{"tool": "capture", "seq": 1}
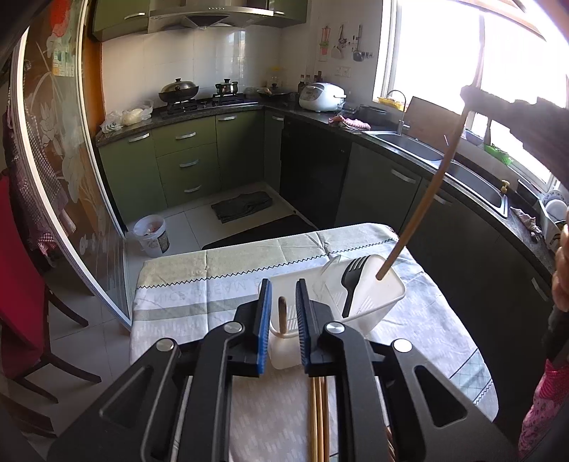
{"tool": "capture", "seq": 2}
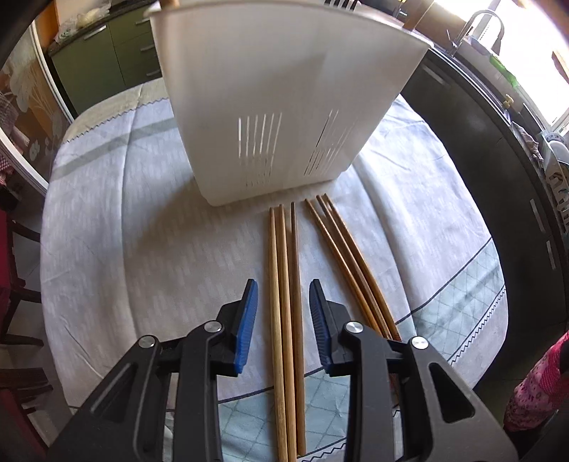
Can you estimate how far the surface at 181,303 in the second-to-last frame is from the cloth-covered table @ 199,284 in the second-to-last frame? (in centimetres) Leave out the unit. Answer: 5.0
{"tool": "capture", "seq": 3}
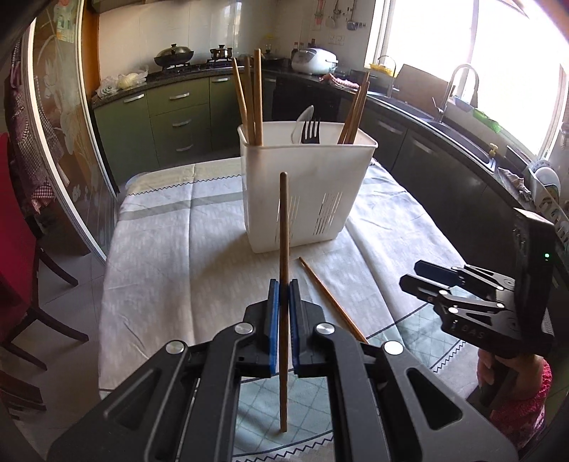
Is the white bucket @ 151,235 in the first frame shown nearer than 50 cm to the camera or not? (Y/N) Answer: N
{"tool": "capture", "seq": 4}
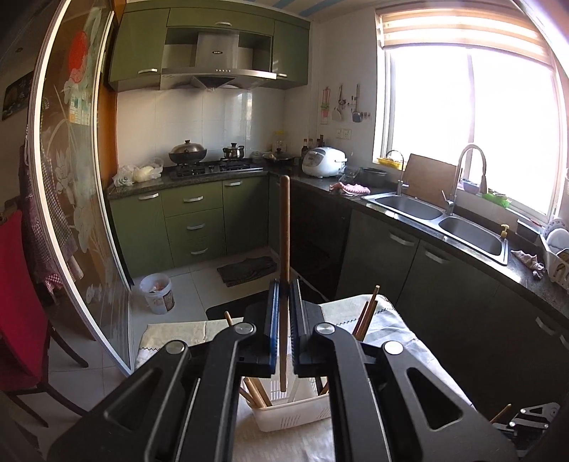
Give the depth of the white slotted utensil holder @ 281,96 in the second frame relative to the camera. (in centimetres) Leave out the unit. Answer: 9.1
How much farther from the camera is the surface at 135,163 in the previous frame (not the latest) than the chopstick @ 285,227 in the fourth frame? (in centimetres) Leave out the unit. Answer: 123.7
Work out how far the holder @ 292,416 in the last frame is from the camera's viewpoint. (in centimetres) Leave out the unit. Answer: 19.3
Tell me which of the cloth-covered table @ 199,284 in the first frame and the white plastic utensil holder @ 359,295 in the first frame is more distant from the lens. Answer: cloth-covered table
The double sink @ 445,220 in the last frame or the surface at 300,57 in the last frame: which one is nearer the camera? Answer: double sink @ 445,220 in the last frame
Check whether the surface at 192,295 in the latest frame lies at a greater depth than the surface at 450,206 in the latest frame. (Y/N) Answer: Y
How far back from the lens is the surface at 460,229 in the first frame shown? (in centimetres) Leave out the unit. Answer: 65.0
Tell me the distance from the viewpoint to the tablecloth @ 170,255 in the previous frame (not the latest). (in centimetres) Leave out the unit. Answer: 27.9
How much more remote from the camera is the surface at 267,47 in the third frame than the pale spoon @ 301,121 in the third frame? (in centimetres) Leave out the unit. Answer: 135.6
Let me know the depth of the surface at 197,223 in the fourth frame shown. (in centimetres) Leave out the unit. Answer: 160.7
